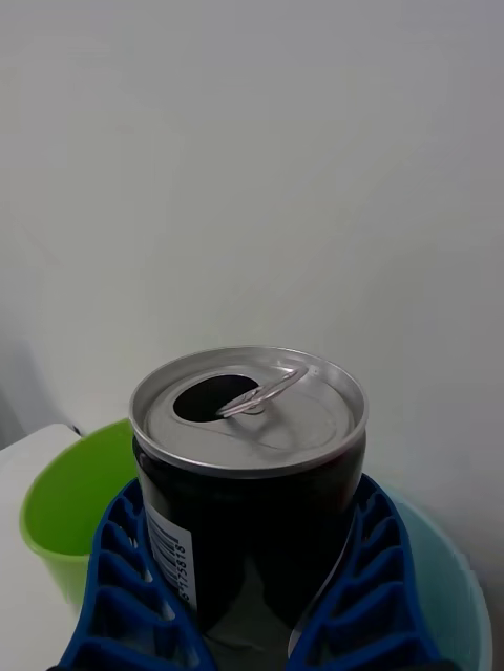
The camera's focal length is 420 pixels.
> What distance is the spot at pixel (353, 214) from the camera at? Answer in mm. A rough figure will do. Answer in JSON.
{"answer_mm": 227}
> How much further away from here is the spot at pixel (443, 446) than the light blue bin at (452, 587)? Answer in mm. A rough figure will do. Answer in JSON.
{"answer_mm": 34}
> What's the length of the vector from the light blue bin at (452, 587) to the spot at pixel (443, 446)? Answer in mm. A rough figure will do. Answer in JSON.
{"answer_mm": 75}
> Tell me if the spot at pixel (364, 47) is nearer to the camera than 100 millimeters. Answer in JSON.
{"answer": false}
> Give me the range from the camera to the spot at pixel (117, 371). Answer in mm. A rough figure will do. Answer in JSON.
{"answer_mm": 548}
> How far into the scene is the spot at pixel (95, 19), counting from the camera? Answer in mm. A rough figure will do. Answer in JSON.
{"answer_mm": 304}
> Tell me the distance from the viewpoint to the spot at pixel (160, 347). Answer in mm. A rough figure will do. Answer in JSON.
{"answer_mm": 440}
